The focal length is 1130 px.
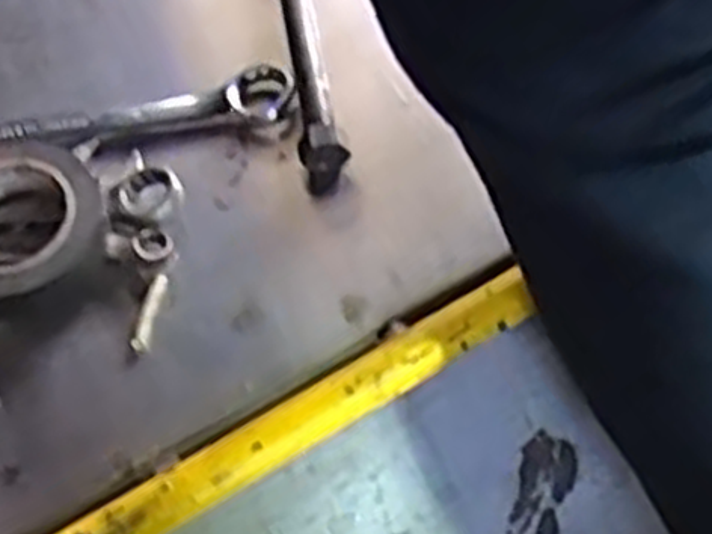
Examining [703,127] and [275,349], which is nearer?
[703,127]

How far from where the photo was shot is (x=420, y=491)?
0.397 meters

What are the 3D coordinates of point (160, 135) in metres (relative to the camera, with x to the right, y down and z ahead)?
(-0.071, -0.048, 0.408)

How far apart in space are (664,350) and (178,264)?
16.4 centimetres

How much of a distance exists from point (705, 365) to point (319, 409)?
115mm

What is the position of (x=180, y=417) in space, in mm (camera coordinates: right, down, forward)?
(-55, 47, 352)

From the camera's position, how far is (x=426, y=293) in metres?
0.376

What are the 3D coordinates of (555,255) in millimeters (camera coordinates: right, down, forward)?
(56, -3, 319)

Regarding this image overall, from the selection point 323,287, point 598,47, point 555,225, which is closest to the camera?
point 598,47

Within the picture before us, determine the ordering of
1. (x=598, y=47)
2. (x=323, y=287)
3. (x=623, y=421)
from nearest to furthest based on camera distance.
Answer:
(x=598, y=47) < (x=623, y=421) < (x=323, y=287)

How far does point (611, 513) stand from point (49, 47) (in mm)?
282

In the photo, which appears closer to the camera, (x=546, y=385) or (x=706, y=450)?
(x=706, y=450)

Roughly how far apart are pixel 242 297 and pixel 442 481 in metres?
0.098

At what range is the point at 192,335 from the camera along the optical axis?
1.211 feet

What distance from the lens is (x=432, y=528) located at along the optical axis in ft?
1.324

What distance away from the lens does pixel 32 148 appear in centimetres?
37.2

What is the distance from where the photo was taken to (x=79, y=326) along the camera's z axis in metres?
0.369

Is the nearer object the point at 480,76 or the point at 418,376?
the point at 480,76

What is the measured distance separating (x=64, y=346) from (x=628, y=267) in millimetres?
180

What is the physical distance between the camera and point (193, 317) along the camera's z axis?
373mm

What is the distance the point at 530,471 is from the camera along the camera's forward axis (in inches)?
16.37

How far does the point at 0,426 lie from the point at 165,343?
5.7 centimetres

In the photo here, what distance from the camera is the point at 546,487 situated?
1.376 ft
